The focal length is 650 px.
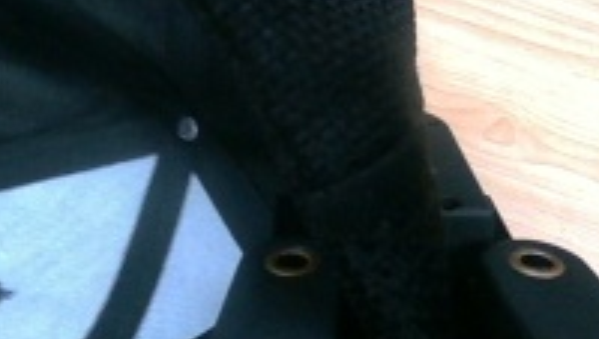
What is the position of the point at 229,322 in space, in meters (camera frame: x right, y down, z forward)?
(-0.007, 0.015, 0.067)

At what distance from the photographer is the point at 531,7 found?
0.303 metres

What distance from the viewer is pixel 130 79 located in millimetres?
216

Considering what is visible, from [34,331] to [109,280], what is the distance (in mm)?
25

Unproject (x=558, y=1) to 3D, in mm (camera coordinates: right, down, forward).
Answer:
(126, -81, 308)

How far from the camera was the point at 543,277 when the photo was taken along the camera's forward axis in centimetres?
7.1

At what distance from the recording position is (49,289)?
0.656ft

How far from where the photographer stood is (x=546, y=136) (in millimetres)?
261

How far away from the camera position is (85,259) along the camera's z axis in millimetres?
205

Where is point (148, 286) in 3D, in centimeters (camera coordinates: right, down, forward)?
(-4.6, 3.5, 20.2)

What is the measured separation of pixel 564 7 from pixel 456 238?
263 mm

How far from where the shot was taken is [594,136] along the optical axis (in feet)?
0.866

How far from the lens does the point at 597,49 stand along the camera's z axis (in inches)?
11.51

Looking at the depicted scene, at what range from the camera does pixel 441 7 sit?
0.296 meters
